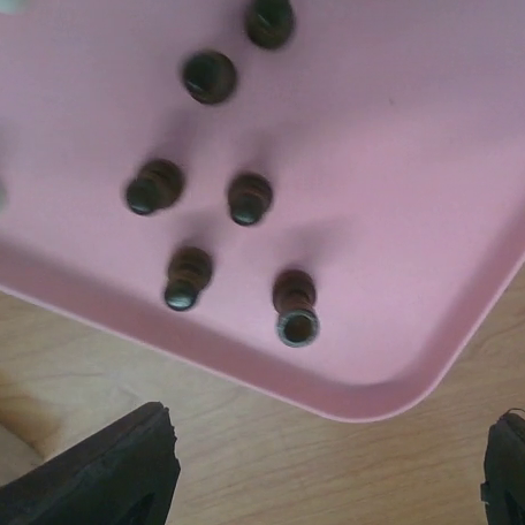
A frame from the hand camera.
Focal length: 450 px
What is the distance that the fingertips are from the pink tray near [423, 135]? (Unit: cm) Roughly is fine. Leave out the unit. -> 11
